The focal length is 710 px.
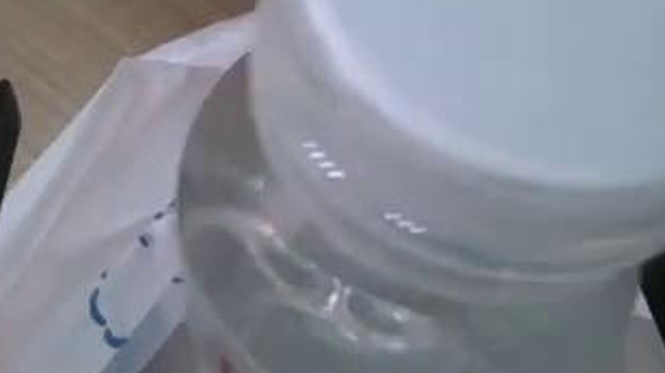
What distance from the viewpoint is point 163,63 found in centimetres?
16.0

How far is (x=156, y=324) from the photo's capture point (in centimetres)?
18.9

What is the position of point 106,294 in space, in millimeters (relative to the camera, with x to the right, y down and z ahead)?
(-56, 27, 170)

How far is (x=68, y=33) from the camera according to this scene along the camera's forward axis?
253 millimetres

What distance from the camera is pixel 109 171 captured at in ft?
0.531

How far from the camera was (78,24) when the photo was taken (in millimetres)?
256

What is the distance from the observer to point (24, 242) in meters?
0.153

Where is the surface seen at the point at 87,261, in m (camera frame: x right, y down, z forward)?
(-0.058, 0.018, 0.163)

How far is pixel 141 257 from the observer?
0.569ft

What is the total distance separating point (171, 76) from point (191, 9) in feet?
0.376

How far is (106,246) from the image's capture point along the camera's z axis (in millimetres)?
165

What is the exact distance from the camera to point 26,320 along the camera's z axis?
15.7cm

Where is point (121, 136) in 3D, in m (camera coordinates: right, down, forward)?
(-0.050, -0.012, 0.162)
